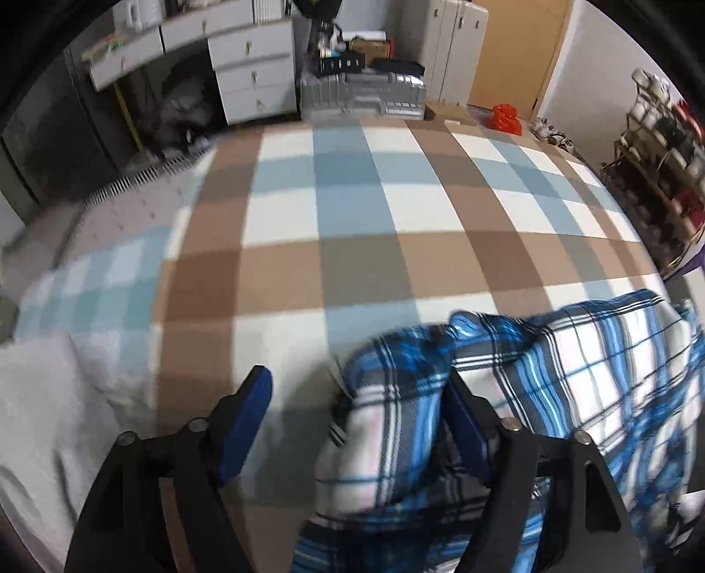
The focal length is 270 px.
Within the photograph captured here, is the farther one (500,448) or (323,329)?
(323,329)

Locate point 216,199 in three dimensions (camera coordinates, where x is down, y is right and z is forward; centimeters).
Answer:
(-8.1, -10.9, 18.7)

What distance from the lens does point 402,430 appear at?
8.7 cm

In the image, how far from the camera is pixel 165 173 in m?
0.864

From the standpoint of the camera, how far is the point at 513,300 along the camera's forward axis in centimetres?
15.9

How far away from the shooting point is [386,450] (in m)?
0.084

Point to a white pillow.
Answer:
[39, 410]

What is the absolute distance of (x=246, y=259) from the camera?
16.2 cm

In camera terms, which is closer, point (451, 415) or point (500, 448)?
point (500, 448)

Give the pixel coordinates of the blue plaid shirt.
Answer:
[550,375]

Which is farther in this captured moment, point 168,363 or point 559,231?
point 559,231

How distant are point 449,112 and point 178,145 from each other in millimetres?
1183

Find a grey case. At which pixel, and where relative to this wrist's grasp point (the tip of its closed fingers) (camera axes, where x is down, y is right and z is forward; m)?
(361, 94), offset (-0.684, 0.030, 0.542)

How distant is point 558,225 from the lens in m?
0.203

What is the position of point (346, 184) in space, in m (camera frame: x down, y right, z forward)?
(-0.092, -0.005, 0.200)

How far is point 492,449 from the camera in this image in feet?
0.197

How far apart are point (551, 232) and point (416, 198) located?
136 mm

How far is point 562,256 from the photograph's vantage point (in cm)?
18.4

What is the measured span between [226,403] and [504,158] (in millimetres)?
344

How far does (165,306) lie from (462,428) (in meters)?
0.173
